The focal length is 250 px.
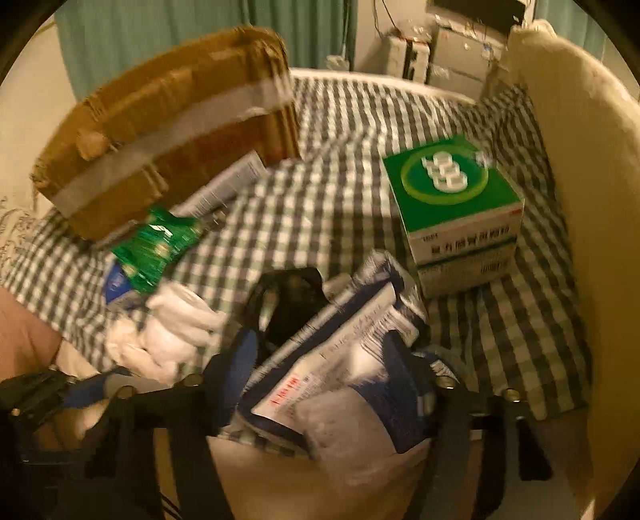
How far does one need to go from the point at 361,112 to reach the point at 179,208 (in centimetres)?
28.3

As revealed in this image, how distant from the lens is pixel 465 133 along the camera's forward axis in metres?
0.28

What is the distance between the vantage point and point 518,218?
10.5 centimetres

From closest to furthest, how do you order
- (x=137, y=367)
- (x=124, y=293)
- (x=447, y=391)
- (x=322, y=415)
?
(x=447, y=391) < (x=322, y=415) < (x=137, y=367) < (x=124, y=293)

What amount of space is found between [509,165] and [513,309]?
0.694ft

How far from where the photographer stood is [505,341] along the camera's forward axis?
0.12 meters

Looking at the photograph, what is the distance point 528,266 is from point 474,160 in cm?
8.8

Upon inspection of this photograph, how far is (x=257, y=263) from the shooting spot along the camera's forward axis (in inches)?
7.98

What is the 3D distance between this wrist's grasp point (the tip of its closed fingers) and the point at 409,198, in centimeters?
9.4

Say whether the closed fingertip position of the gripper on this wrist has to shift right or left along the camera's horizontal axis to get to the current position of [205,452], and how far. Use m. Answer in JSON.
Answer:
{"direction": "left", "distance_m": 0.030}

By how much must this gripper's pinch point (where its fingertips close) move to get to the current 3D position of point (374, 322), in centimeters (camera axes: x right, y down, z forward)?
(3.0, -0.5, 0.7)

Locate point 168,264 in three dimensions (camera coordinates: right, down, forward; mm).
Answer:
(-132, -3, 185)

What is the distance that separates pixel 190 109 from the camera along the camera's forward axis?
0.14 metres

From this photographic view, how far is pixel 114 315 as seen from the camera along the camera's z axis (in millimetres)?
175

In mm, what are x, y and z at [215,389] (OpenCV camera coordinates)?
(-34, 40, 68)

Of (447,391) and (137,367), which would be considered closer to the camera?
(447,391)

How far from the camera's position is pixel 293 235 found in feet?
0.71

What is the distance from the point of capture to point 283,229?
0.721 feet

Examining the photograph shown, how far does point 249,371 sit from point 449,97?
0.58 meters

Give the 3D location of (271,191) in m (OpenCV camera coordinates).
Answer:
(-0.049, -0.078, 0.240)

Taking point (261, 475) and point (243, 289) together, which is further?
point (243, 289)

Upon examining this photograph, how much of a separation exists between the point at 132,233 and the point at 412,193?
24.8 cm

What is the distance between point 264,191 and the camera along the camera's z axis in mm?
241

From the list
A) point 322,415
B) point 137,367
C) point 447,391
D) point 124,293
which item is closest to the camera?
point 447,391

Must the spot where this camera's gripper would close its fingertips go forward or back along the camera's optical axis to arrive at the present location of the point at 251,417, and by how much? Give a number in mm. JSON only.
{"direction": "back", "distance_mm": 22}

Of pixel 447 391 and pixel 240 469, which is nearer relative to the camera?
pixel 447 391
